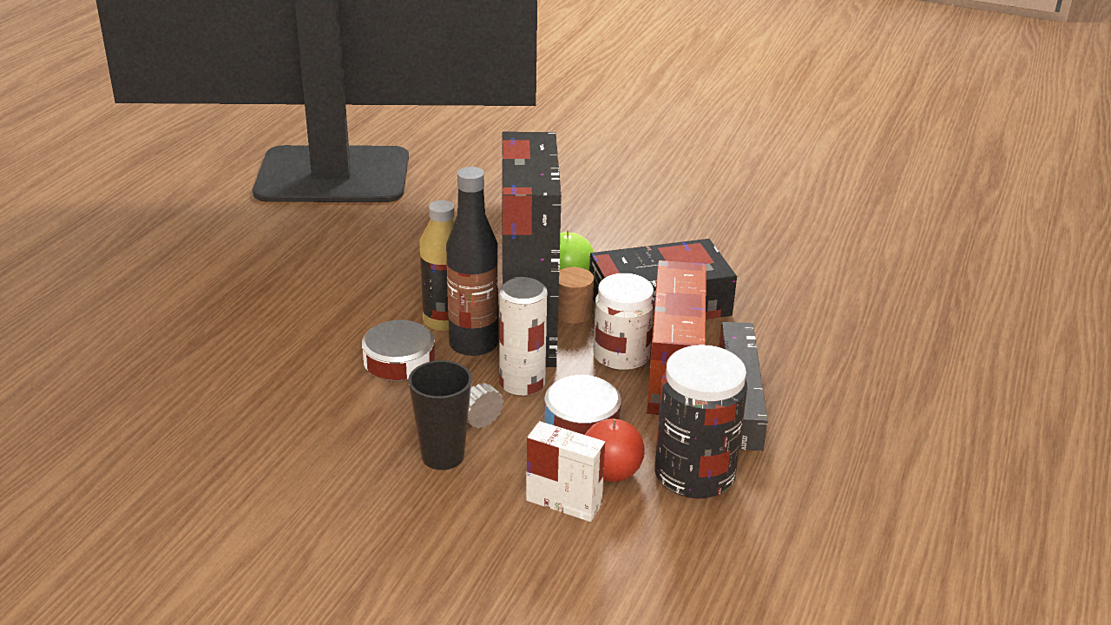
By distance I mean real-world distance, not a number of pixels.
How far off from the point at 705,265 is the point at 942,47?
1.132 m

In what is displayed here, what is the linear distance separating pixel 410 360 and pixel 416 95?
0.526 meters

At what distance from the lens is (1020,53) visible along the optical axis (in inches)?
93.12

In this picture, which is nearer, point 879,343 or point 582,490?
point 582,490

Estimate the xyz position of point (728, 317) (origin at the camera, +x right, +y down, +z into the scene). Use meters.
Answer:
(0.220, 0.006, 1.592)

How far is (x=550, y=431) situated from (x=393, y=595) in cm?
22.1

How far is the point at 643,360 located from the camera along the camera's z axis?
1.488m

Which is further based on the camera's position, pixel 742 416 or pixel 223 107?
pixel 223 107

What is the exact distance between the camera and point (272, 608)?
116.7cm

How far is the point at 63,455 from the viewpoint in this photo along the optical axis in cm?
134.1

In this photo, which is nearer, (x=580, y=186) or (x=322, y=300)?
(x=322, y=300)

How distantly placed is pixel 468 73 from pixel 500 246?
0.268m

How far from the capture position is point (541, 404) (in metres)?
1.432

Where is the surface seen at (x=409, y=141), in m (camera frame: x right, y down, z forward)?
(-0.233, -0.273, 1.996)

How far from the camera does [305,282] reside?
1639mm

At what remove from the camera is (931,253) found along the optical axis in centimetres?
173.7

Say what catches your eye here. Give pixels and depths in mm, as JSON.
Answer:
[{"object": "monitor", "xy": [324, 72], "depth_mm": 1767}, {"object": "cup", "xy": [442, 411], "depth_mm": 1281}]

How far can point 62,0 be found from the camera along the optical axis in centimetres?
249.1
